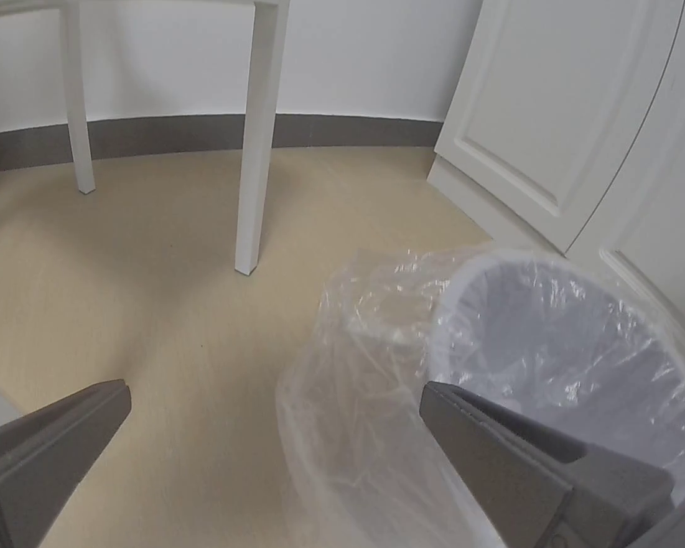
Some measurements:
**Question:** the depth at the spot at (x=532, y=392)?
**Answer:** 23.0 cm

**Question:** Please report the distance between the lens and the spot at (x=292, y=468).
**Answer:** 29.7 cm

**Question:** What's the distance to the spot at (x=351, y=145) from the camera position?
**Answer:** 90.0 cm

**Question:** What distance is the spot at (x=535, y=225) from the camera at?
**Answer:** 61.0 cm

**Question:** What depth would a depth sensor at the camera report for the spot at (x=108, y=221)?
**Answer:** 44.4 cm

